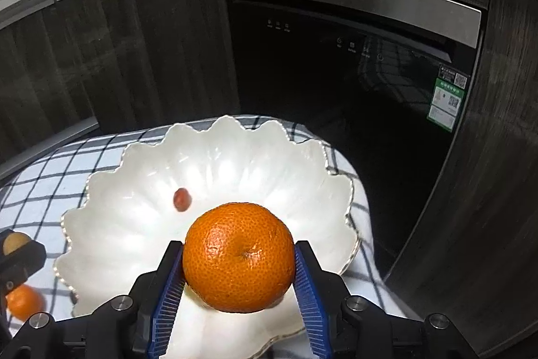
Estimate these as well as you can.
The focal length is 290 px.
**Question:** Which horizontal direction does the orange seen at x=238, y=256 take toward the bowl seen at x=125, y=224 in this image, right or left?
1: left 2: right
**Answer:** 1

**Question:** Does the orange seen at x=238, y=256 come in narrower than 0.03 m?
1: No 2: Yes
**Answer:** 1

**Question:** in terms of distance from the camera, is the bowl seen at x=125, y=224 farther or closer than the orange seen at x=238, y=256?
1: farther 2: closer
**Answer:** 1

